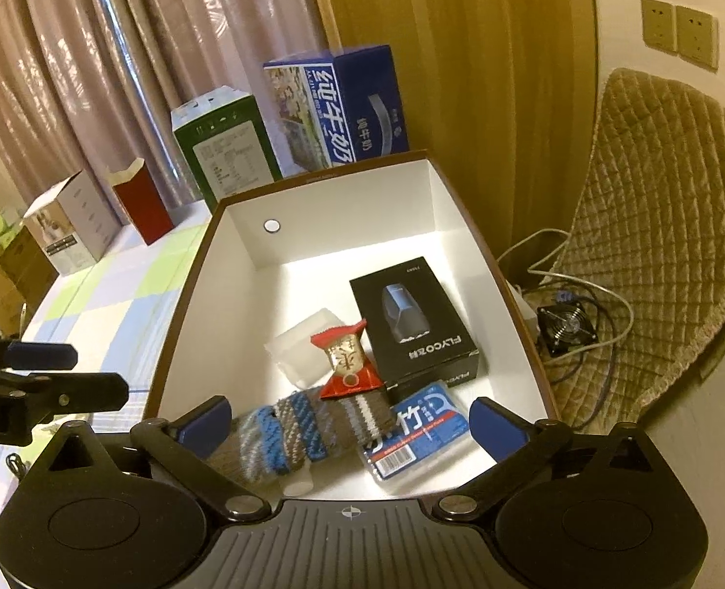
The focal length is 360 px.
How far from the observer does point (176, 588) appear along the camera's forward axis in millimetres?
32

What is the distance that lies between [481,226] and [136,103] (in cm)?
139.1

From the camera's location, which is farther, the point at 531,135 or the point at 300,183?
the point at 531,135

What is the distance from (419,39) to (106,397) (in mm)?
637

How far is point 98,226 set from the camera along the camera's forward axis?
642mm

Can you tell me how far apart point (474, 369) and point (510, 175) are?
21.79 inches

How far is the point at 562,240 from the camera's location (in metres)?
0.797

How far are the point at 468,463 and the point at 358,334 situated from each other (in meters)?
0.138

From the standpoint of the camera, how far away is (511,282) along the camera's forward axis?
0.836 meters

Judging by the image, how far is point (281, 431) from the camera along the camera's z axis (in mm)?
254

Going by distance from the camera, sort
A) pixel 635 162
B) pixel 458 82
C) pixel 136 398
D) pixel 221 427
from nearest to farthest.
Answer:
pixel 221 427
pixel 136 398
pixel 635 162
pixel 458 82

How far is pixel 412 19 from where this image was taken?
47.6 cm

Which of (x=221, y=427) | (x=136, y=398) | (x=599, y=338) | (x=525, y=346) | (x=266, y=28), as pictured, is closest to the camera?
(x=221, y=427)

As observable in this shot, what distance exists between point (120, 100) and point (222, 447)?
1.565 m

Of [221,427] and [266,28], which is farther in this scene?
[266,28]

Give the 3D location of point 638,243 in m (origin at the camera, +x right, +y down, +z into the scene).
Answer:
(0.459, -0.091, 0.478)

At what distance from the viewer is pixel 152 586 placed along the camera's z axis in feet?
0.102

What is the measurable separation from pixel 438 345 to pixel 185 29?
58.36 inches

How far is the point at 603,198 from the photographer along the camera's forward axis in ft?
1.824

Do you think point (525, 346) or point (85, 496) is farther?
point (525, 346)

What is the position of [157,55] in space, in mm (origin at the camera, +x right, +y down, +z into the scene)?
(-780, -946, 1035)

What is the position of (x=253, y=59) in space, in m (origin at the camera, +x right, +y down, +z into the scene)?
(-0.398, -0.891, 1.132)

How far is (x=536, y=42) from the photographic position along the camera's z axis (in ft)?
1.629
